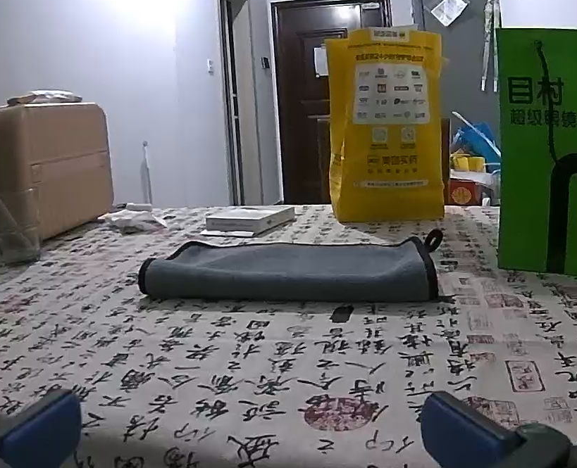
Is the spot at pixel column 165, row 65 in front of the spot at pixel column 363, row 174, as seen from the camera?

No

Is the spot at pixel column 280, row 162 in front of the spot at pixel column 206, row 40, as seen from the camera?

No

Is the spot at pixel column 447, row 62 in front of the spot at pixel column 406, row 256, as seen from the camera?

No

What distance separates the spot at pixel column 177, row 172 from the camera (centimeters)? A rough figure will do. Don't use digits.

Three hundred twenty-one centimetres

For the log: distance between the spot at pixel column 165, row 65 and the spot at pixel column 406, row 256 (centimeters)? A rough figure will do. Don't use digits.

Two hundred ninety-one centimetres

How distant is the spot at pixel column 280, row 162 from the spot at pixel column 206, row 40 (centimeters)? A rough figure will do. Don't use digits.

One hundred eighty-nine centimetres

what is distance between the spot at pixel column 177, row 172 and the spot at pixel column 363, row 174
Report lengths in centimeters. A rough figure will do. Don't use digits.

Two hundred fifty-five centimetres

